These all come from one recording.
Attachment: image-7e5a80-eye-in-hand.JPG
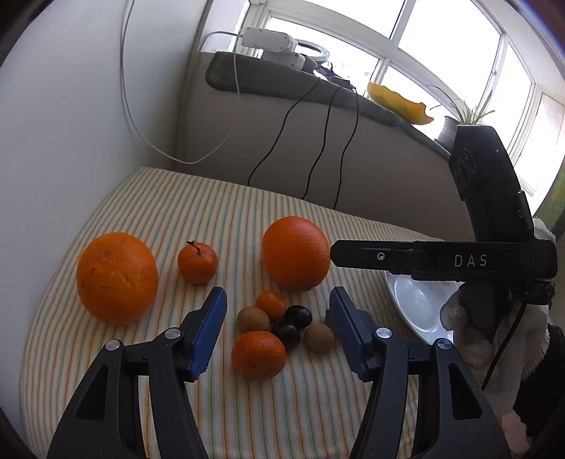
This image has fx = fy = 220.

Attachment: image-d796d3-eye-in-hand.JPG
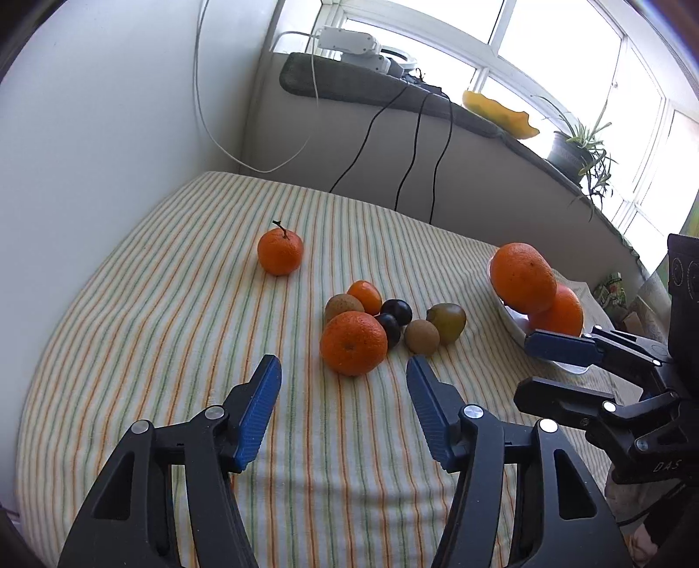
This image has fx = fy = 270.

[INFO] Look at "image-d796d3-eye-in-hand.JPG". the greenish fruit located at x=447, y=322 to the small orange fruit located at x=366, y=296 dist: 6.6 centimeters
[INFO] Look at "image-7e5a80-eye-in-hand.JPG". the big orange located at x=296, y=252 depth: 19.4 centimeters
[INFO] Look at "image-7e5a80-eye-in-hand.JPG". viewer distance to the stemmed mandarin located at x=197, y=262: 18.0 centimeters
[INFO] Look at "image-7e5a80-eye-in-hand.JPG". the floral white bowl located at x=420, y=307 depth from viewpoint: 24.6 centimeters
